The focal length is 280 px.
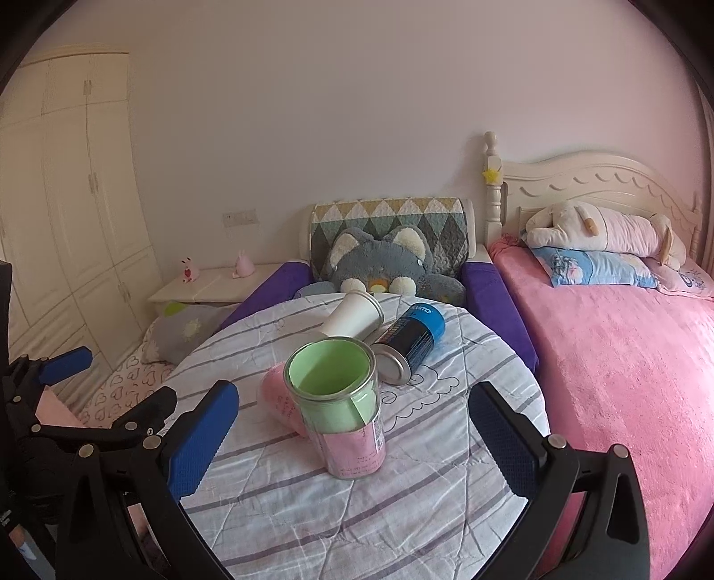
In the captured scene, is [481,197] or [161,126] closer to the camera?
[481,197]

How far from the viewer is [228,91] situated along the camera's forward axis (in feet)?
3.422

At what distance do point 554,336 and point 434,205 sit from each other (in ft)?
2.375

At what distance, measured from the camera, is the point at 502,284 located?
0.804m

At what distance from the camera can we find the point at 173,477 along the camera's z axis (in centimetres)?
5.4

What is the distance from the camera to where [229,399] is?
3.91 inches

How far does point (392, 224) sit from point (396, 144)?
1.271 ft

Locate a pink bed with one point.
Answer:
[625,357]

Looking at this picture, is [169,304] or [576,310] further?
[169,304]

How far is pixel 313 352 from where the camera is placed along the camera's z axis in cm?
21.7

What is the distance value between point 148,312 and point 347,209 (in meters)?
1.701

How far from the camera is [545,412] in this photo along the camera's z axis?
10.03 inches

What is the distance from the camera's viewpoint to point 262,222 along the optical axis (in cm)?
140.9

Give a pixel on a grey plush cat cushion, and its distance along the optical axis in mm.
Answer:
(384, 263), 974 mm

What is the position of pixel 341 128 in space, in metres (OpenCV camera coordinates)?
(-0.049, -0.811, 1.070)

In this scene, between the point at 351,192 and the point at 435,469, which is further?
the point at 351,192

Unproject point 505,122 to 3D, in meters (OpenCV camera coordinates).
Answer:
(0.672, -0.799, 0.864)

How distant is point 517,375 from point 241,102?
1610 millimetres

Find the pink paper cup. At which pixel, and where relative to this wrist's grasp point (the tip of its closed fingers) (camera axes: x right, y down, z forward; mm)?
(281, 402), offset (-74, 64, 141)

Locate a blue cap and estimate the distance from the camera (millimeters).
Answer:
[427,321], 352 millimeters

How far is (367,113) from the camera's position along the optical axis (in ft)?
3.307
